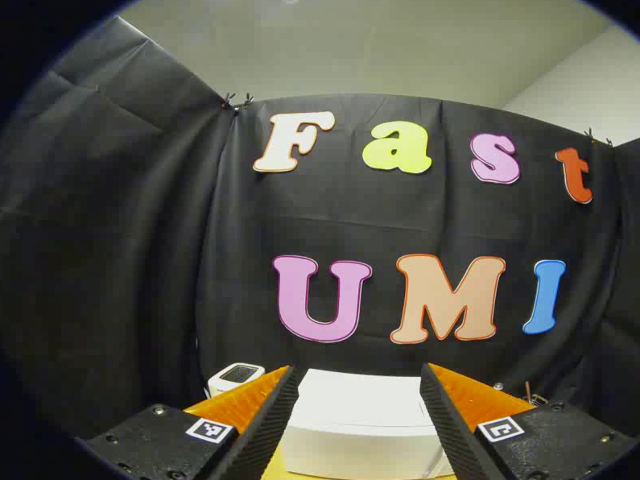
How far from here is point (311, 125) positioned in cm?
91.1

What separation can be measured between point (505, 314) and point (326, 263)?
59.5cm

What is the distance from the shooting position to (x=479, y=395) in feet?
0.268

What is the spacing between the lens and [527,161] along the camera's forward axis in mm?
658

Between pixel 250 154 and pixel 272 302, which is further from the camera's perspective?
pixel 250 154

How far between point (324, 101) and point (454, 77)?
756 millimetres

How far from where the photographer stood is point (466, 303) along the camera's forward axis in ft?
2.088

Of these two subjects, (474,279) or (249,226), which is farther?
(249,226)

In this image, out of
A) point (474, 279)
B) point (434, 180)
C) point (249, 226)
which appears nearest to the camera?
point (474, 279)

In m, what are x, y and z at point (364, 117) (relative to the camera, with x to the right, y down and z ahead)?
(0.151, -0.527, 0.866)

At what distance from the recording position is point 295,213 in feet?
2.687

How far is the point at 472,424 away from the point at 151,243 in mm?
826

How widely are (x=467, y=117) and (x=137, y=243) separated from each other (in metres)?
1.208

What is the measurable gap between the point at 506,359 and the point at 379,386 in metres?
0.470

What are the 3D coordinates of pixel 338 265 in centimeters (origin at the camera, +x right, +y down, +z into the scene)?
(5.3, 8.3, 74.1)

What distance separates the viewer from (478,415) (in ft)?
0.219

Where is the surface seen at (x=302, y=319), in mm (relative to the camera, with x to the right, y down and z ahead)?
(-59, 273, 751)

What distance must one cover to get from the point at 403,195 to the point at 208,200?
685mm

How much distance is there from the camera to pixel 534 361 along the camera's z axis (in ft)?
1.861

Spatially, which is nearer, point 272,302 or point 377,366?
point 377,366

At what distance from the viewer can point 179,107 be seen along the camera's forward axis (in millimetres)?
694

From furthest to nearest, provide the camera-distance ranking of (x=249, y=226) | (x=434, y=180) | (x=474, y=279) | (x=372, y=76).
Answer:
(x=372, y=76)
(x=249, y=226)
(x=434, y=180)
(x=474, y=279)

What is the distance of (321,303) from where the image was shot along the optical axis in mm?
745
